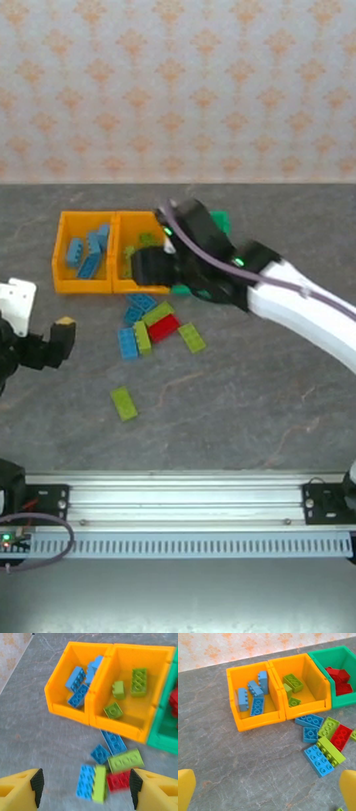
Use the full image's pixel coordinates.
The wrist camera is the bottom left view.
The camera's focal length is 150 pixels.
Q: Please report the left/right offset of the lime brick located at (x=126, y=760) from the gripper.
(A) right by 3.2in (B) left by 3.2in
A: A
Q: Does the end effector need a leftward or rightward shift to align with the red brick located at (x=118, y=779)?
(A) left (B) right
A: B
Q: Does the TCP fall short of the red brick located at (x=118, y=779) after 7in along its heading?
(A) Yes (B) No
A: B
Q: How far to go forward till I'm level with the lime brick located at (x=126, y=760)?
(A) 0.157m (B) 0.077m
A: A
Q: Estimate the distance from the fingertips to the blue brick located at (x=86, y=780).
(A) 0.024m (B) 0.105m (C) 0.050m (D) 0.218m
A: D
